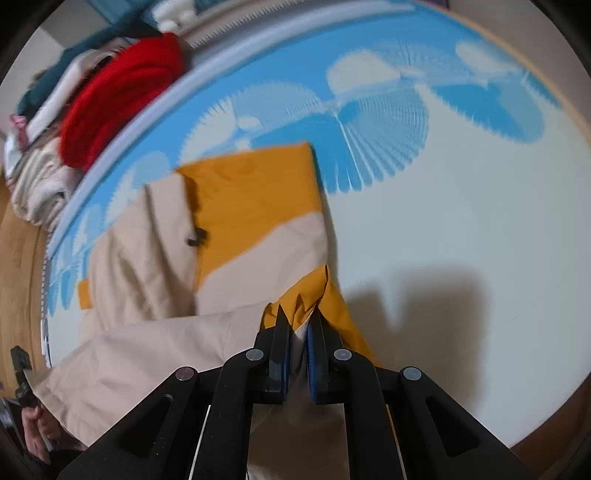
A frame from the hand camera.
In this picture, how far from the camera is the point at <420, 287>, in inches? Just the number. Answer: 7.1
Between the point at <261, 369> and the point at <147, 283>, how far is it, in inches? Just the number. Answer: 9.1
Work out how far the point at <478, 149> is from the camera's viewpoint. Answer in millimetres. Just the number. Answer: 189
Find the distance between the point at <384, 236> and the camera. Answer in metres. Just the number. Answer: 0.204
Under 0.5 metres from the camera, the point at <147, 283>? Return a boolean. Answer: true
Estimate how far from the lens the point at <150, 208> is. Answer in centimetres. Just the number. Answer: 28.4
